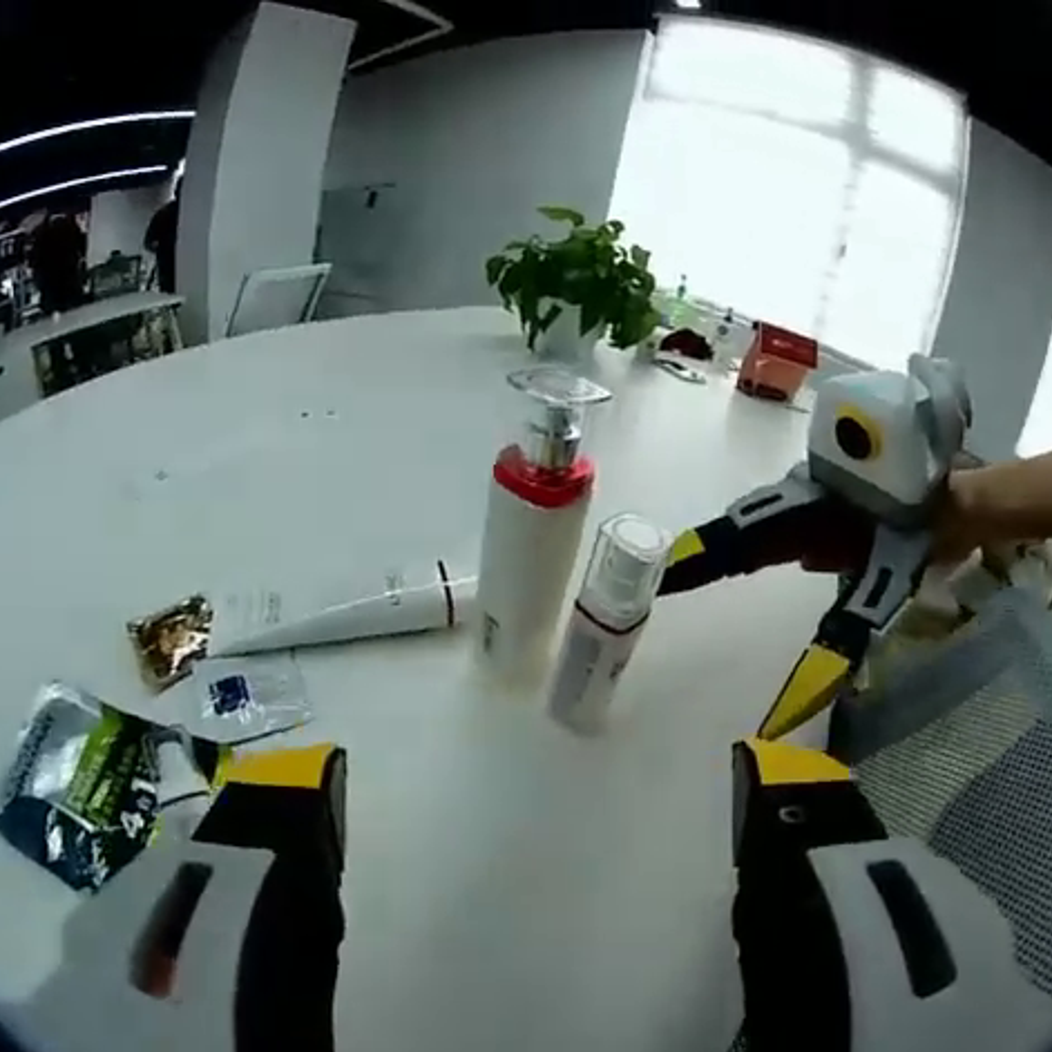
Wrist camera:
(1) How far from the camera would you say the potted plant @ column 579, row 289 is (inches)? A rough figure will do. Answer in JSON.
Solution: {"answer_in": 33}
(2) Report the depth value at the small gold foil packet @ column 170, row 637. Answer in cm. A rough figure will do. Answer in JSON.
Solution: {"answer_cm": 22}
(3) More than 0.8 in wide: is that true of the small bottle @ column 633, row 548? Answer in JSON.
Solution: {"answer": true}
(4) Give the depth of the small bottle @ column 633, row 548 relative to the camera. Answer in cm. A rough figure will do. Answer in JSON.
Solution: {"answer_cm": 19}
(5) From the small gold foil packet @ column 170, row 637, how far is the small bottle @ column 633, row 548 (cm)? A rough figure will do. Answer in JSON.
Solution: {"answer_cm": 28}
